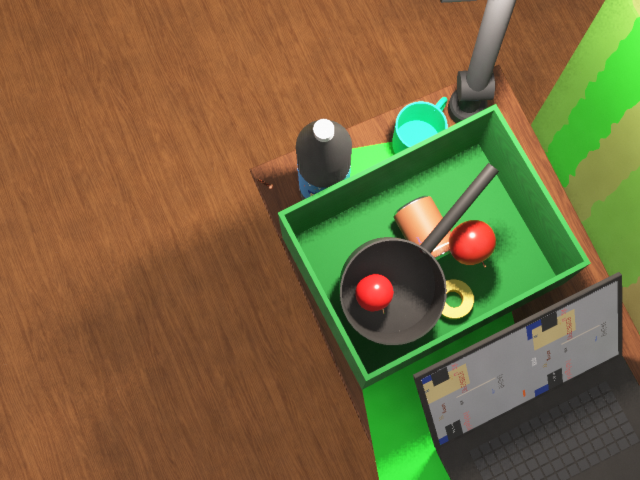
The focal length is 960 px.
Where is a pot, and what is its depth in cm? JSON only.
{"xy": [405, 277], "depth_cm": 160.5}
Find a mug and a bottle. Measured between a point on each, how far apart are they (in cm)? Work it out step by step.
Mug: pixel (418, 123), depth ≈ 173.1 cm
Bottle: pixel (322, 156), depth ≈ 144.5 cm
Difference in the image plane ≈ 19.4 cm
Depth difference = 173.1 - 144.5 = 28.6 cm
Total distance = √(difference in the image plane² + depth difference²) = √(19.4² + 28.6²) = 34.6 cm
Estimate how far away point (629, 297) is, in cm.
218.2
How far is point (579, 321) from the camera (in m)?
1.50
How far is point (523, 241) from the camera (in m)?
1.68
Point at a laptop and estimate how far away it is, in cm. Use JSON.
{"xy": [540, 397], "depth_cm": 160.9}
